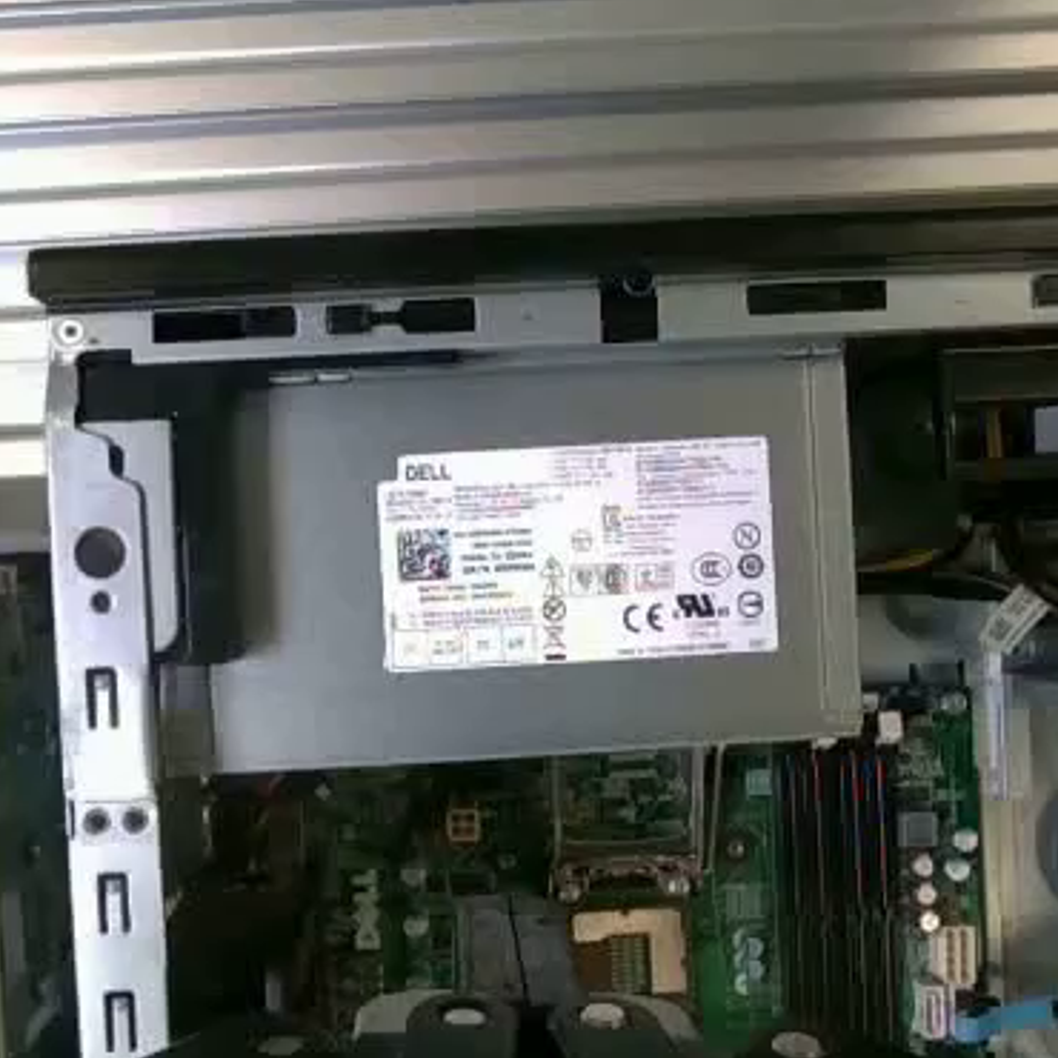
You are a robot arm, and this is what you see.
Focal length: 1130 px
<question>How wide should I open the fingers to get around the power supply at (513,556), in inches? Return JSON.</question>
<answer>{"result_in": 3.0}</answer>
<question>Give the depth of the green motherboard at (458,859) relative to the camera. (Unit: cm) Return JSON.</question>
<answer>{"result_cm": 36.7}</answer>
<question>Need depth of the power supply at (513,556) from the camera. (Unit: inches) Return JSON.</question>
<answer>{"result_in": 8.8}</answer>
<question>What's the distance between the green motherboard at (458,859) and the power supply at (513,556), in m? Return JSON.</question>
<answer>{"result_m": 0.171}</answer>
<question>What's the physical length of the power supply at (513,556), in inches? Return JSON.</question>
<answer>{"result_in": 4.8}</answer>
